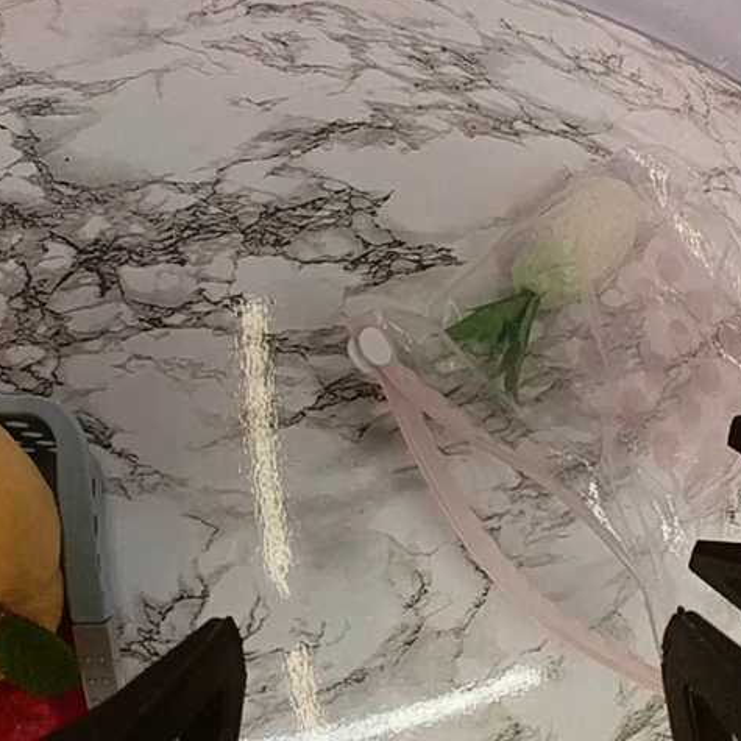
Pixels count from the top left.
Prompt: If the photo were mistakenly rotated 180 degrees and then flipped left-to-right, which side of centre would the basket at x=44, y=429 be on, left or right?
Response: Left.

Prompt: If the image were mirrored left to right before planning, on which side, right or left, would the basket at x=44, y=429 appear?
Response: Right.

